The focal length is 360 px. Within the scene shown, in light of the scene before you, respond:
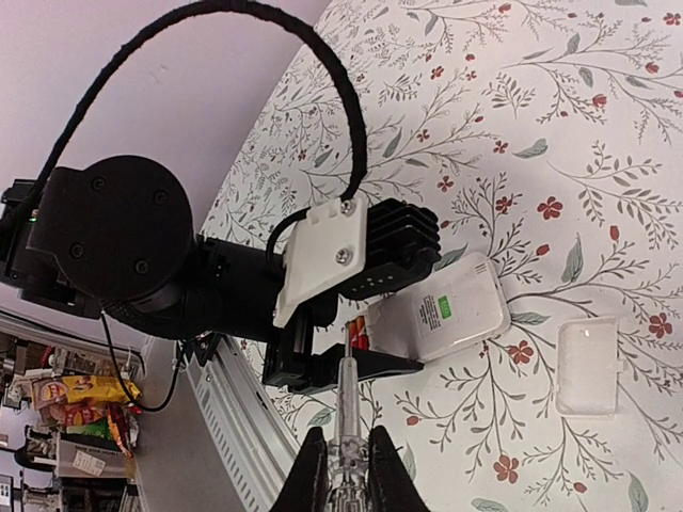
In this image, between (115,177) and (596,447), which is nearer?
(115,177)

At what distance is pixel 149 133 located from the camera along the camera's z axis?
1.917 ft

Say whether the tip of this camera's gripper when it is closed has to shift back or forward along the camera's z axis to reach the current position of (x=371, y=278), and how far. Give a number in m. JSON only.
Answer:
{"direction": "forward", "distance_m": 0.062}

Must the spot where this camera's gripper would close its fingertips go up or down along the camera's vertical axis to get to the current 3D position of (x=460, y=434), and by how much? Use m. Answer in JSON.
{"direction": "down", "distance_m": 0.065}

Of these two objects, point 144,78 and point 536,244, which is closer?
point 536,244

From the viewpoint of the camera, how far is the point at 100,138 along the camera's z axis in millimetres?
535

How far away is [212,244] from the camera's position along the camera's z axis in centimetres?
20.3

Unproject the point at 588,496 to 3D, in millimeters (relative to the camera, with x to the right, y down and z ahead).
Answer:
(136, 134, 138)

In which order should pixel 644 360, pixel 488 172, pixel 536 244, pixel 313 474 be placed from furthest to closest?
1. pixel 488 172
2. pixel 536 244
3. pixel 644 360
4. pixel 313 474

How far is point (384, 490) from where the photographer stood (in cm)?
6.1

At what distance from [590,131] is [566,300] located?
11.9 centimetres

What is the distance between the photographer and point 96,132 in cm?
52.7

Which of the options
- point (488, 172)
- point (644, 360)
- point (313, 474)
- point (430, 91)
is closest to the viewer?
point (313, 474)

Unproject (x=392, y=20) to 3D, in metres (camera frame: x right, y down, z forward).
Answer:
(0.066, -0.318, 0.424)

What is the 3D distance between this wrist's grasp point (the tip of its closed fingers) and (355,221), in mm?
90

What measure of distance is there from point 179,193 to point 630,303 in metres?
0.232

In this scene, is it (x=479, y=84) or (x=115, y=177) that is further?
(x=479, y=84)

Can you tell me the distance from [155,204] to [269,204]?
364 millimetres

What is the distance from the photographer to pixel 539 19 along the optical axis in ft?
0.829

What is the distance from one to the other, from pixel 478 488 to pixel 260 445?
240 millimetres

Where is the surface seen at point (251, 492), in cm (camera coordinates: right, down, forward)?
(-10.0, 25.8, 32.9)

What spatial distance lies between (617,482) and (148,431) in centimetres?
73.4

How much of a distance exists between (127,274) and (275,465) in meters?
0.287

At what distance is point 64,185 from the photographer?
0.113 meters

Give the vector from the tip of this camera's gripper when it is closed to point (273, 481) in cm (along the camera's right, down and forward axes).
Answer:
(-7.1, 17.5, 21.9)

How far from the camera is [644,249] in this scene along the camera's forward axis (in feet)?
0.529

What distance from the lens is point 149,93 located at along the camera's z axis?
0.554m
